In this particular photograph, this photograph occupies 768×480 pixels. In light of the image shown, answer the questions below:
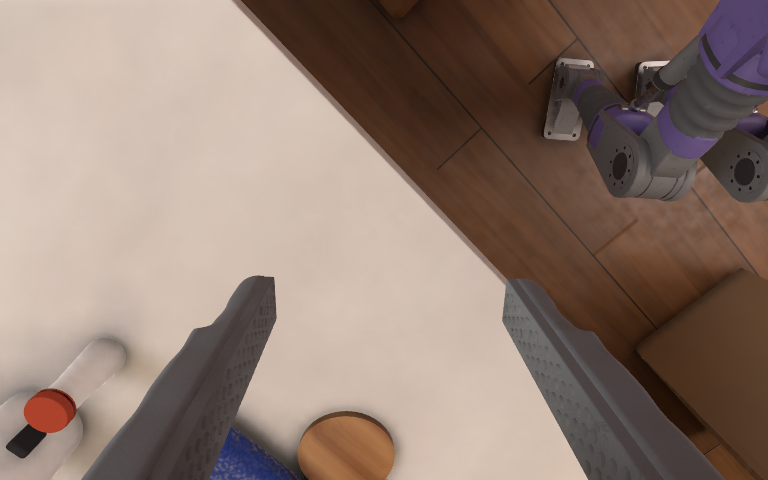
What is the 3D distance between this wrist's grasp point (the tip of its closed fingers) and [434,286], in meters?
0.27

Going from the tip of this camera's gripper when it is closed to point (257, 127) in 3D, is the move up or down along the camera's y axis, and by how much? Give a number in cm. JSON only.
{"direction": "up", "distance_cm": 11.4}

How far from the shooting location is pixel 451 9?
3.331ft

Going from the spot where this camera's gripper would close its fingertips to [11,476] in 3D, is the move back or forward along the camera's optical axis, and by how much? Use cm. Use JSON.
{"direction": "forward", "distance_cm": 22.7}

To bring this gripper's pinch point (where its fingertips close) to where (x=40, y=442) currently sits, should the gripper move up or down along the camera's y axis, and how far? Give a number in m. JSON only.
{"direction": "down", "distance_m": 0.160}

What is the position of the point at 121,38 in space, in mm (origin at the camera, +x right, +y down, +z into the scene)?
(-204, -157, 364)

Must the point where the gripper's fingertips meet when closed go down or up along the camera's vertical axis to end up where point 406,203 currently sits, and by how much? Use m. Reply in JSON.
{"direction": "up", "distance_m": 0.053}

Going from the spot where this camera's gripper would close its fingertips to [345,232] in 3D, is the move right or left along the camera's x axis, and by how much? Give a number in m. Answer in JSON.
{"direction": "left", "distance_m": 0.037}

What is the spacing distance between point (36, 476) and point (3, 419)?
2.31 inches

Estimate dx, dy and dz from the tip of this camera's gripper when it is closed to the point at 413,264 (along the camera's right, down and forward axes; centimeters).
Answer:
(2.5, 0.1, 26.0)

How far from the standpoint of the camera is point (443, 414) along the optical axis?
18.84 inches

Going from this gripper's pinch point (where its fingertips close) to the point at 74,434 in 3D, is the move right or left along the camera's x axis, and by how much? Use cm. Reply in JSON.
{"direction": "left", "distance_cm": 30.4}

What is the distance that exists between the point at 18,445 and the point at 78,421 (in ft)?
0.28

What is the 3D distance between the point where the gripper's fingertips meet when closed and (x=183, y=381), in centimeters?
8.0

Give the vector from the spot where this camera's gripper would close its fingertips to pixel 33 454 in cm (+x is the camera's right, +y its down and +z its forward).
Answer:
(-30.9, 16.7, 24.3)

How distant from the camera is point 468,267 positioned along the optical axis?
1.406 feet

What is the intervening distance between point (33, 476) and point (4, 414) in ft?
0.21

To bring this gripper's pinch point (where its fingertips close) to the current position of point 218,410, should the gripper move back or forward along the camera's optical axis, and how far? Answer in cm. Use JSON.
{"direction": "back", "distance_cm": 6.3}

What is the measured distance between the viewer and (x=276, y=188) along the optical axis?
403mm

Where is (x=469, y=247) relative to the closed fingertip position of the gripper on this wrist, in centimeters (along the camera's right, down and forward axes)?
(7.5, -1.4, 25.7)
